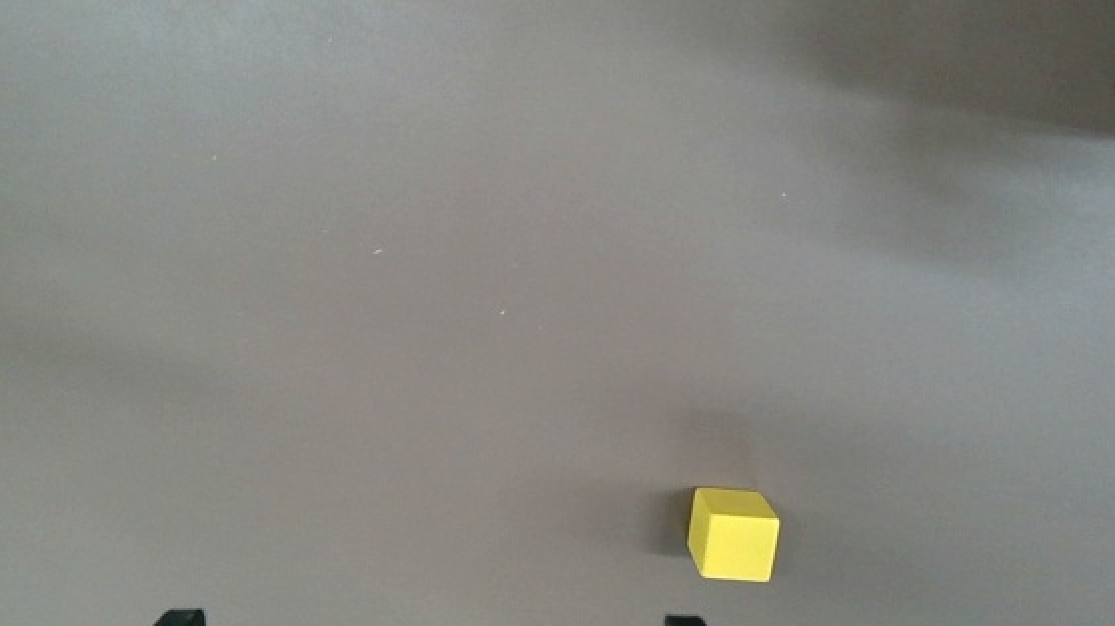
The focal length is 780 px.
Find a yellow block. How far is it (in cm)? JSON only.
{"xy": [735, 521], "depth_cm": 54.5}
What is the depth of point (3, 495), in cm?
61.4
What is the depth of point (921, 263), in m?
0.545
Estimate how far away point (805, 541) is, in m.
0.599
